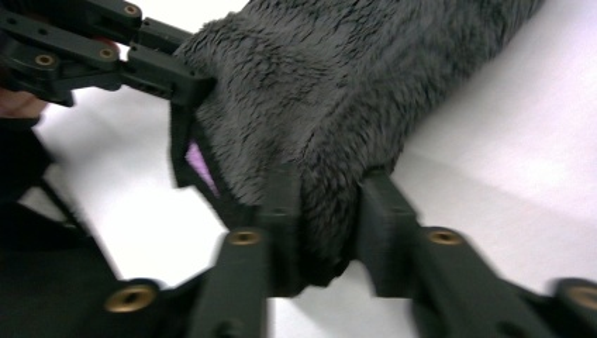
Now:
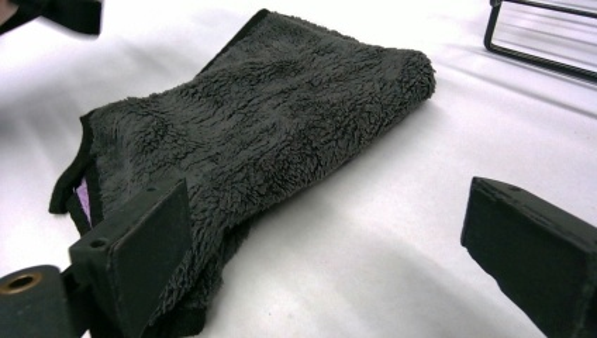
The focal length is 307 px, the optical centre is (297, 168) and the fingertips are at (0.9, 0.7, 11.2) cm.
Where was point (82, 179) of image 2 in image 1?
[189, 143]
